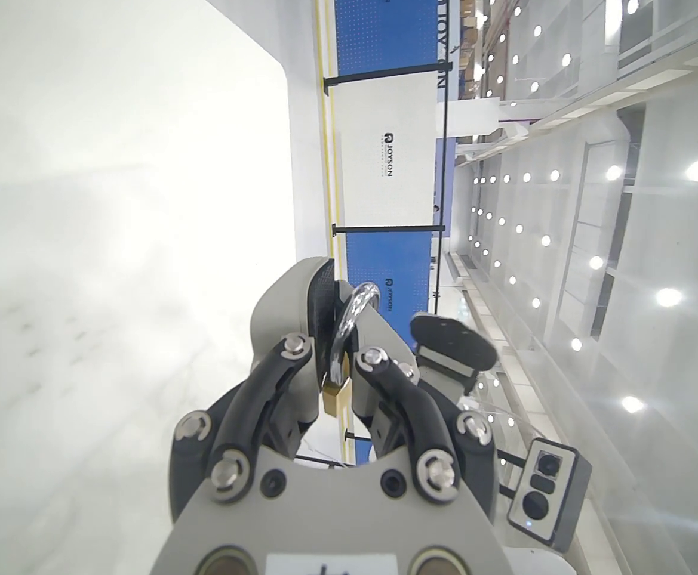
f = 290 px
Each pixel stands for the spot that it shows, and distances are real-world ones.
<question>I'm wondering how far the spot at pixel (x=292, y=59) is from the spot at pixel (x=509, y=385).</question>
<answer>11.020 meters</answer>
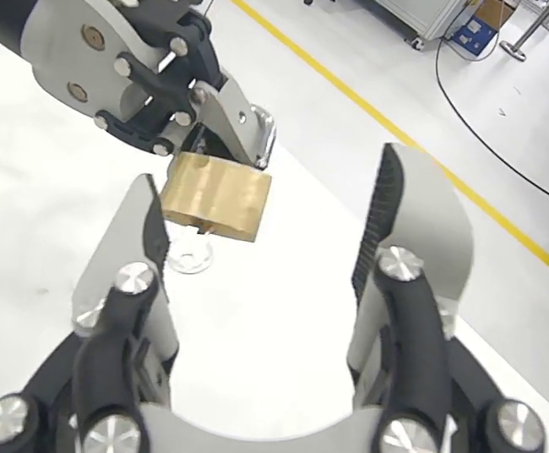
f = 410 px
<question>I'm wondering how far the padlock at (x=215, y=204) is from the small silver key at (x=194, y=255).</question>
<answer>0.222 meters</answer>
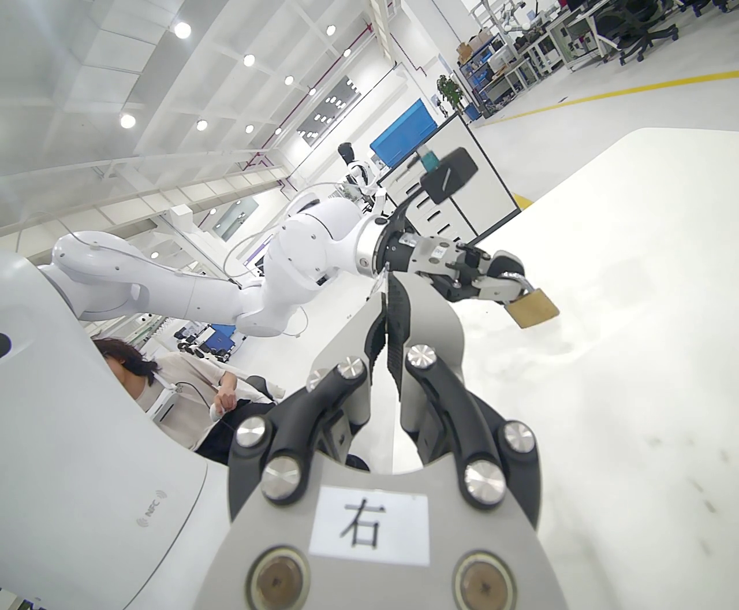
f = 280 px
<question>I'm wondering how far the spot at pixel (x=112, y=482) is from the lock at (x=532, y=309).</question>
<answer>0.517 meters</answer>
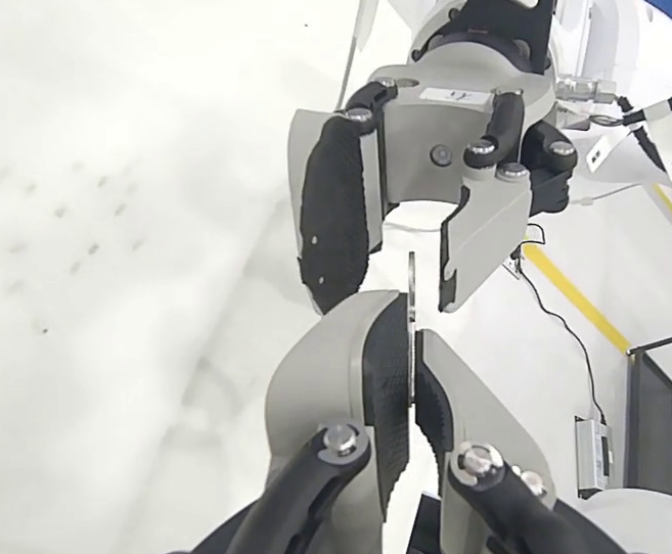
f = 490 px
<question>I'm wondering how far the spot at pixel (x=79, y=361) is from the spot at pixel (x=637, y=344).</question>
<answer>2.534 meters</answer>
